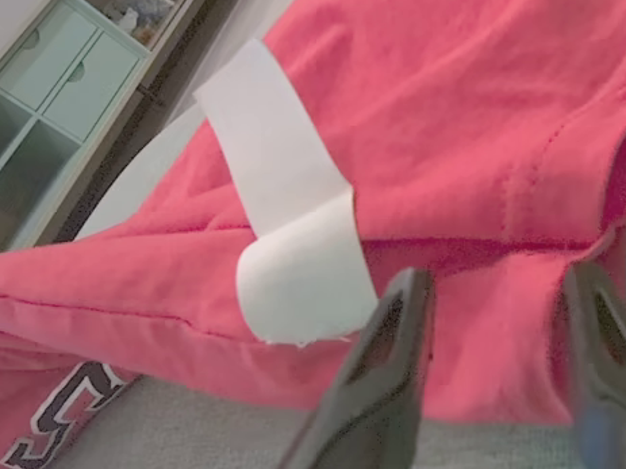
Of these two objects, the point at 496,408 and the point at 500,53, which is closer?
the point at 496,408

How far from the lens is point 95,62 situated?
2.390m

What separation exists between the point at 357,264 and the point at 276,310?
19 millimetres

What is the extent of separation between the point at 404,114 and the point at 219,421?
0.124 meters

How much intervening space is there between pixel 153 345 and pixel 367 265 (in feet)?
0.208

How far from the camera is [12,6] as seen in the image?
2.657 meters

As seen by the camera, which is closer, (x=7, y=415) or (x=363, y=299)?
(x=363, y=299)

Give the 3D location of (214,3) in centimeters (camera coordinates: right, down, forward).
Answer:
(-43.2, -105.5, 323.9)

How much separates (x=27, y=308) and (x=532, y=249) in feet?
0.452

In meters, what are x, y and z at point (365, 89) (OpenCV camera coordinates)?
(0.014, -0.037, 0.174)

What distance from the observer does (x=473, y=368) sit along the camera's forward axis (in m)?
0.108

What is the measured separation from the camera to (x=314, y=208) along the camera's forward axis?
13.4 centimetres

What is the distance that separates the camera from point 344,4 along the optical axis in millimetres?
187

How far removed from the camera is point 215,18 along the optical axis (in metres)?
3.003

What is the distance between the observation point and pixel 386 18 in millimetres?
174

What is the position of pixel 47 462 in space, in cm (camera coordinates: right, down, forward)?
(-10.5, 9.4, 30.6)

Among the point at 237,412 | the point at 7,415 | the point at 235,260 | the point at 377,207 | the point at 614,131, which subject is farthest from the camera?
the point at 7,415

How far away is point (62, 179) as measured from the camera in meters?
2.251

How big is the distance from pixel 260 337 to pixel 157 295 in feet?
0.130

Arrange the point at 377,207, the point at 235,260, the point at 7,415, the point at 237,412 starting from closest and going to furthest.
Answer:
1. the point at 377,207
2. the point at 235,260
3. the point at 237,412
4. the point at 7,415

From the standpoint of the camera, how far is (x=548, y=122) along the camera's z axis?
0.114 m

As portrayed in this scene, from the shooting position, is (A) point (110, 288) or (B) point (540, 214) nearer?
(B) point (540, 214)

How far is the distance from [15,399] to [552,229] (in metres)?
0.230
